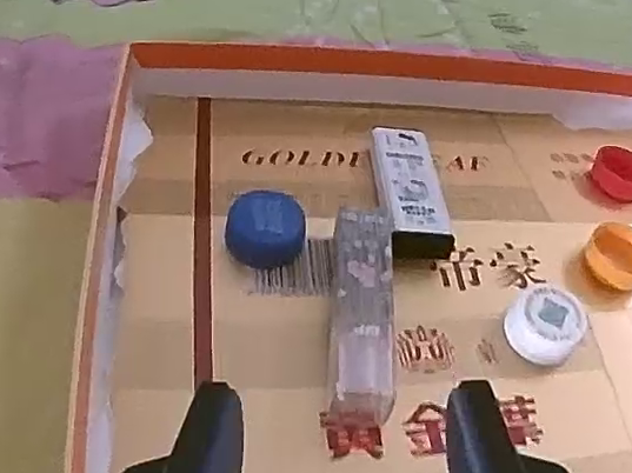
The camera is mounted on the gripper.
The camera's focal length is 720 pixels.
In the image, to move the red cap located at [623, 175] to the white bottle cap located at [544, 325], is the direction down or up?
down
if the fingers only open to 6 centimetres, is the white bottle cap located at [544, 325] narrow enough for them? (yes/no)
yes
